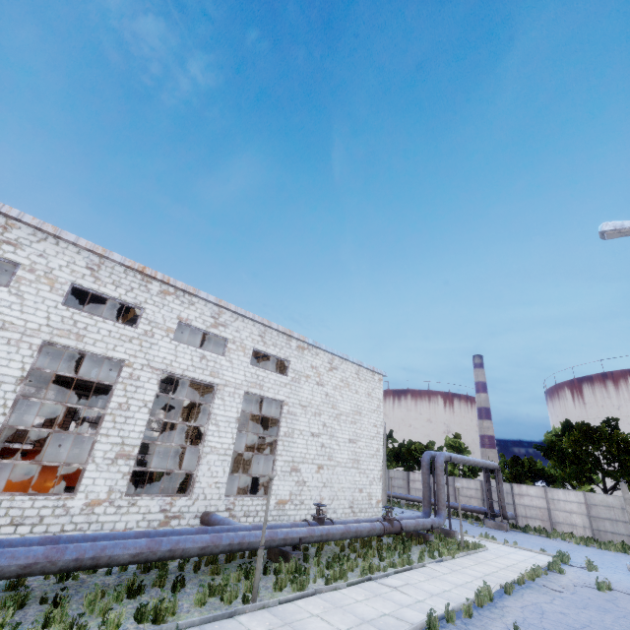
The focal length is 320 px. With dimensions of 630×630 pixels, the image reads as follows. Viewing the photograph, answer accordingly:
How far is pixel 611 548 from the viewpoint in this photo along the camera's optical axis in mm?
23172

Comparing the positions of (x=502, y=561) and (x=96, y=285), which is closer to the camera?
(x=96, y=285)

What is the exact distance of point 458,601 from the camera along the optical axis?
10.8 m

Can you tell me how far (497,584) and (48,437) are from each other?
30.7 meters

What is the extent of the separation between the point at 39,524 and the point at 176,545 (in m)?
5.29

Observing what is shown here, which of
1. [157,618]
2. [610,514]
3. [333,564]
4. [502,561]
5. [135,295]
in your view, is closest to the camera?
[157,618]

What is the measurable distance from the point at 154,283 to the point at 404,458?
41.0 metres

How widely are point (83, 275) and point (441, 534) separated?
24.5 meters

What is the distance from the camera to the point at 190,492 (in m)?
14.4

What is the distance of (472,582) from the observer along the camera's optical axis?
12.9 metres

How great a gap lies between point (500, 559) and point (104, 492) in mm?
19956

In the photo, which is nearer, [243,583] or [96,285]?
[243,583]

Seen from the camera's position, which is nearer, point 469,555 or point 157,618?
point 157,618

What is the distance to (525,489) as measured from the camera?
1232 inches

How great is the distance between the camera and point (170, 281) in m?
15.6

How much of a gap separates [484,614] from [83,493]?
47.0ft

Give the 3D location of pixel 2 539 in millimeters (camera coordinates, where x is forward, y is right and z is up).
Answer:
(7910, -7848, -5648)

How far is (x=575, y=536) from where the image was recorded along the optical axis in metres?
24.9

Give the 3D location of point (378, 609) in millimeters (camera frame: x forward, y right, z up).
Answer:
(9492, 1913, -8884)

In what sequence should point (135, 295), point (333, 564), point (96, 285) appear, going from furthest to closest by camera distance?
point (135, 295)
point (96, 285)
point (333, 564)

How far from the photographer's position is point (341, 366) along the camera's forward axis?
23.6 meters

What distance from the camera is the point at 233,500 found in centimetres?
1553

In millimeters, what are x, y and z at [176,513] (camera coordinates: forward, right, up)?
(13648, -5993, -8594)
